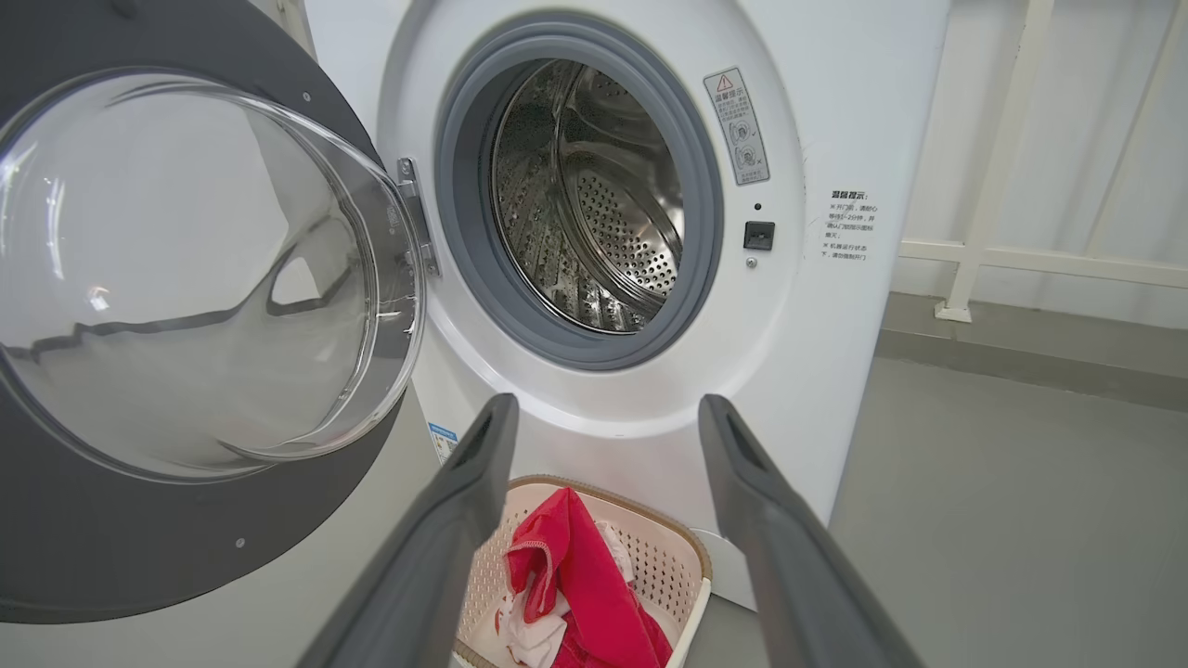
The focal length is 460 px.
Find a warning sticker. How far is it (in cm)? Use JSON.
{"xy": [724, 84], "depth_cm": 32.4}
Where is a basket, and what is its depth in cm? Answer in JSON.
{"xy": [670, 558], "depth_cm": 54.3}
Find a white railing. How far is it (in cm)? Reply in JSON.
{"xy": [975, 256], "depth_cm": 99.7}
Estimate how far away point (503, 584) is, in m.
0.598
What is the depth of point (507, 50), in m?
0.396
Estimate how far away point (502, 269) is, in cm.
59.9
